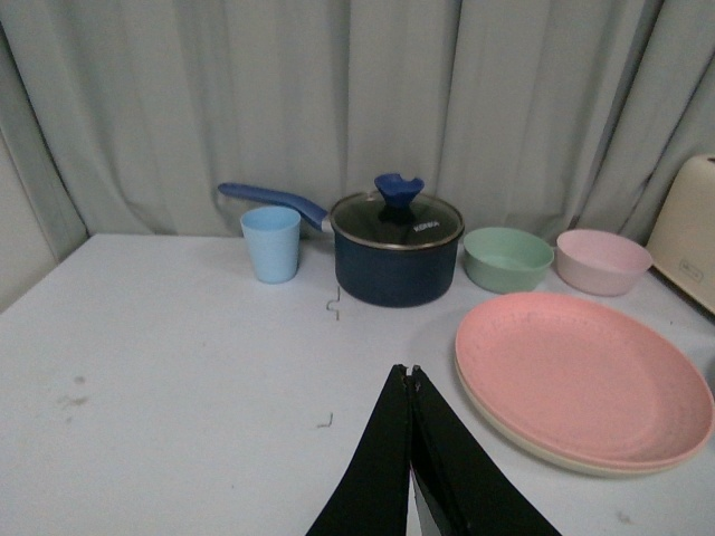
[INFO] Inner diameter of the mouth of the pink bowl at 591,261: 11.4 cm
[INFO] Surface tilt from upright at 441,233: 75°
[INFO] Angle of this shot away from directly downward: 58°
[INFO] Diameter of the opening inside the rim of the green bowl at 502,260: 11.3 cm
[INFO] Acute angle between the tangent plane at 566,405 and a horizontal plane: 2°
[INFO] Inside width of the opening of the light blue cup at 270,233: 7.0 cm
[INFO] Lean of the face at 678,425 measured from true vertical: 50°
